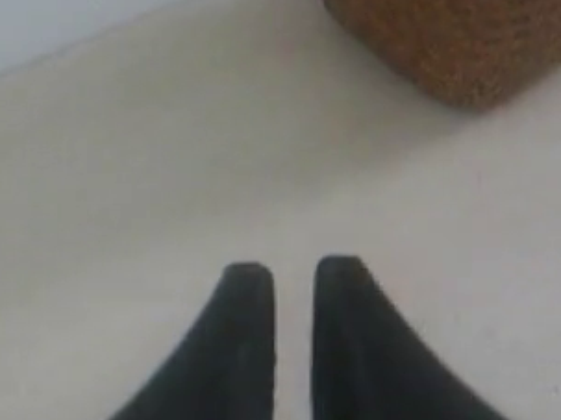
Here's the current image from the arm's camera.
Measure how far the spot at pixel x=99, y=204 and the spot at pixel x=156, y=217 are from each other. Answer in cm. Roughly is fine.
4 centimetres.

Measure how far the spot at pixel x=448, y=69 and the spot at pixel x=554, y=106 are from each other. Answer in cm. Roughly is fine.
7 centimetres.

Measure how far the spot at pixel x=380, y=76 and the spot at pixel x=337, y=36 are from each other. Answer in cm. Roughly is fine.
5 centimetres.

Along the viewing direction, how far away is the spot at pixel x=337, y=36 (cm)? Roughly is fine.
59 centimetres.

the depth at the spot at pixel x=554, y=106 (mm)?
516 millimetres.

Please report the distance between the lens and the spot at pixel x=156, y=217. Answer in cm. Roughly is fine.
53 centimetres.

